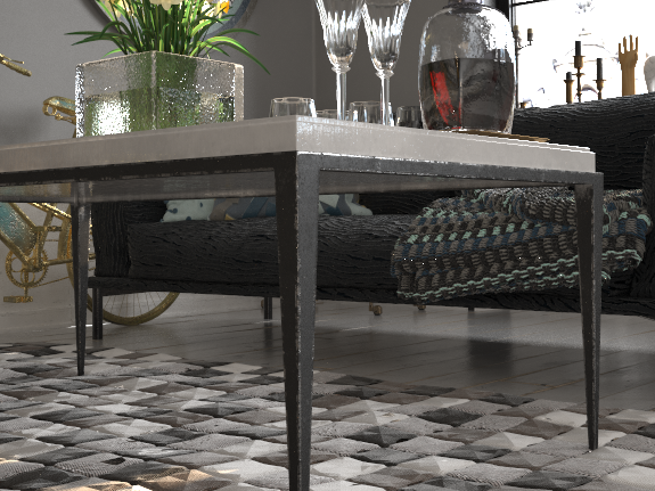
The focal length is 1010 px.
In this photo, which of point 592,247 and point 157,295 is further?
point 157,295

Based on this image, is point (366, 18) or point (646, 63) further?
point (646, 63)

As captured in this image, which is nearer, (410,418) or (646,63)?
(410,418)

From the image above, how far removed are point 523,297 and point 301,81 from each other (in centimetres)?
289

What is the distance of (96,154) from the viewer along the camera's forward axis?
1358 mm

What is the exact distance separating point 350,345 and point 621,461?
174cm

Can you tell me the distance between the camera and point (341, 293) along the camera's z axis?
275 cm

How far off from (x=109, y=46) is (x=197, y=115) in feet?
8.44

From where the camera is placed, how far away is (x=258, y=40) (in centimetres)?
481

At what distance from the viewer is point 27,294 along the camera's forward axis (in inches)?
148

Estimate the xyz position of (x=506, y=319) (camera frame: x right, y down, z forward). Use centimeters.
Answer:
(72, 30, 403)

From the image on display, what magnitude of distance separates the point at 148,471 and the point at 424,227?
1210 millimetres

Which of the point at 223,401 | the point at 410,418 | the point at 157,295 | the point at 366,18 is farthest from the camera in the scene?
the point at 157,295

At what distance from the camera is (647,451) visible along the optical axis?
1618 mm

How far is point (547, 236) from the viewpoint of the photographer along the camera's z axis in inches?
89.0

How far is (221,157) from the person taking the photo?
1.18 meters

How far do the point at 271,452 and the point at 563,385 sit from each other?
98 centimetres

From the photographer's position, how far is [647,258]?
2.23m

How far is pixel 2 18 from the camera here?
3836 mm

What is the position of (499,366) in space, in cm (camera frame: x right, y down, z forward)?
(46, 33, 271)

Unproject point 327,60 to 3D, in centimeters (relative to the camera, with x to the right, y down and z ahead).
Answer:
(0, -93, 504)

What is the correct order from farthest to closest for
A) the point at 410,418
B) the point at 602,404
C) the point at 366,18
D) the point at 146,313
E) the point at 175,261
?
1. the point at 146,313
2. the point at 175,261
3. the point at 602,404
4. the point at 410,418
5. the point at 366,18

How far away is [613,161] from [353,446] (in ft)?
4.68
